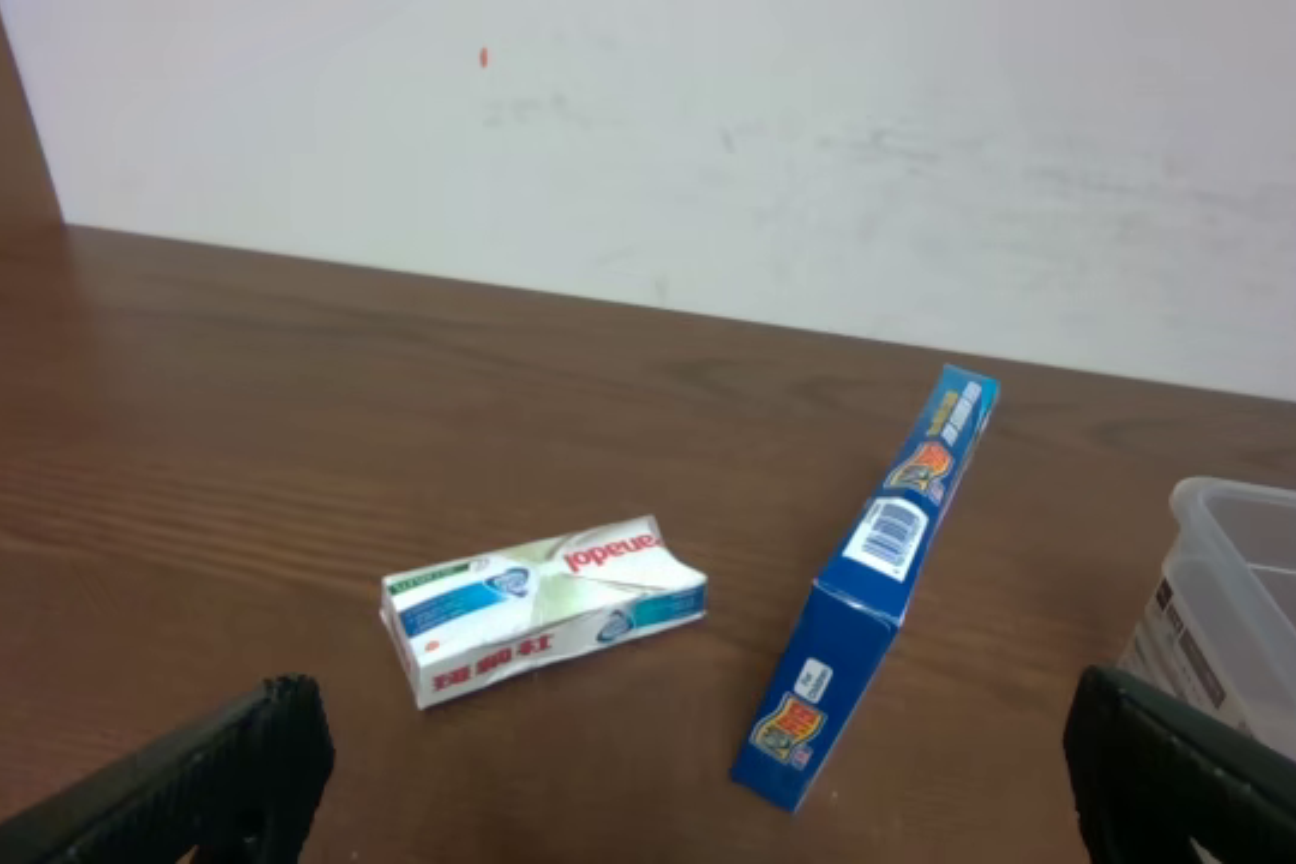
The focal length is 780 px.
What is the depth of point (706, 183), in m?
0.54
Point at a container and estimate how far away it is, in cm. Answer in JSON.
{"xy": [1242, 625], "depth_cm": 23.4}
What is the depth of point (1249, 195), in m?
0.52
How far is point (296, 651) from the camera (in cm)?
29.8
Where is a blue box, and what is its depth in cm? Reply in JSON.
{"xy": [862, 586], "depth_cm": 21.3}
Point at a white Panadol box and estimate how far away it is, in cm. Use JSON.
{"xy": [495, 613], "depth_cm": 28.4}
